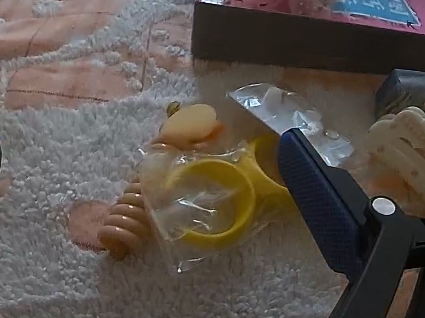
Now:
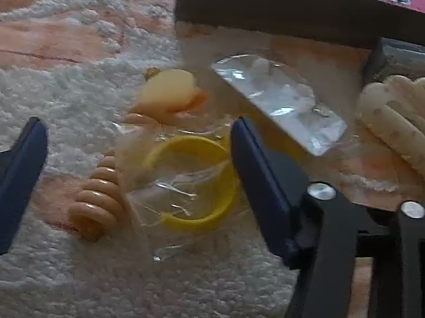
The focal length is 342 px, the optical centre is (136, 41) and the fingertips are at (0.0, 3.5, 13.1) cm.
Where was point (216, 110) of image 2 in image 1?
[233, 137]
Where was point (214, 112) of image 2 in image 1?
[231, 139]
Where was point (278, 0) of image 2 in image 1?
[287, 35]
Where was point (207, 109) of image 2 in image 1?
[225, 138]
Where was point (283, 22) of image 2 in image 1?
[293, 55]
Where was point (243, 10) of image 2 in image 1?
[255, 46]
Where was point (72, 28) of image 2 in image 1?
[97, 69]
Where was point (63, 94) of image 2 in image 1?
[90, 129]
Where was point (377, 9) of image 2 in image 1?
[387, 36]
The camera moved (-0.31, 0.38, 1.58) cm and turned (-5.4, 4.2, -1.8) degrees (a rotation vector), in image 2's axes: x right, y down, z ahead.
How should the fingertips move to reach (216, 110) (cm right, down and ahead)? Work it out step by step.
Same point in image 1: (233, 137)
Lens distortion: too large to triangulate
Depth ≈ 14.2 cm
Right of the camera ≈ 3.5 cm
Down from the camera ≈ 3.0 cm
From the fingertips = (right, down, depth) - fingertips = (3.5, 3.0, 14.2) - (0.0, 3.5, 13.1) = (3.5, -0.5, 1.1) cm
Between the fingers? maybe
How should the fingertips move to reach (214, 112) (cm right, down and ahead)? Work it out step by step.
Same point in image 1: (231, 139)
Lens distortion: too large to triangulate
Depth ≈ 13.9 cm
Right of the camera ≈ 3.3 cm
Down from the camera ≈ 3.0 cm
From the fingertips = (right, down, depth) - fingertips = (3.3, 3.0, 13.9) - (0.0, 3.5, 13.1) = (3.3, -0.5, 0.8) cm
Between the fingers? maybe
